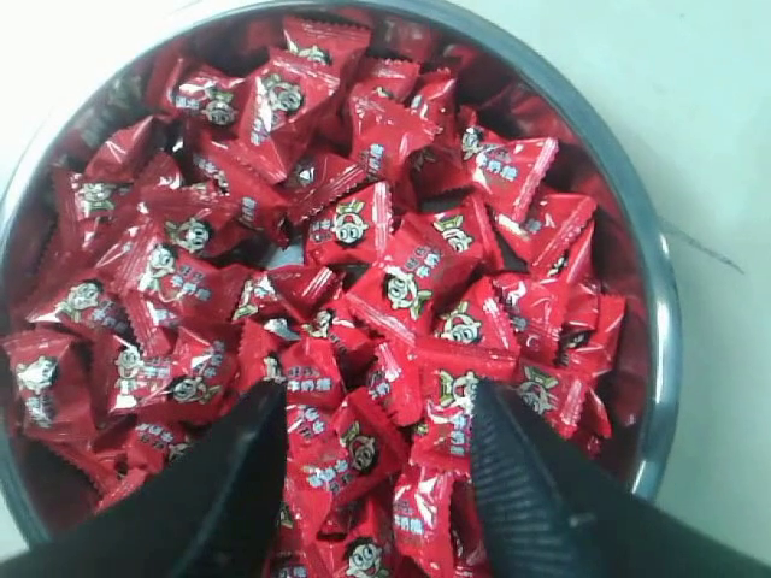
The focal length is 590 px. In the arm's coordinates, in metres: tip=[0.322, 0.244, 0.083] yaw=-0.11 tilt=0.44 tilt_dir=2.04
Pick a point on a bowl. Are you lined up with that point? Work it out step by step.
Bowl: pixel (49, 496)
Spot straight below the gripper: (425, 373)
Error right in the picture ≈ -0.134 m
Error up in the picture ≈ -0.052 m
Picture right, in the arm's axes = (cos(yaw), sin(yaw)) = (cos(-0.11), sin(-0.11)) = (0.994, -0.110)
Picture up, in the arm's axes = (-sin(yaw), cos(yaw)) = (0.110, 0.994)
Move = error right × picture right + error up × picture up = -0.134 × (0.994, -0.110) + (-0.052) × (0.110, 0.994) = (-0.139, -0.037) m
Goal = tip + move = (0.322, 0.244) + (-0.139, -0.037) = (0.183, 0.207) m
Distance to move = √((-0.139)² + (-0.037)²) = 0.144 m
Lined up (within 0.02 m)? 0.144 ≥ 0.02, so no
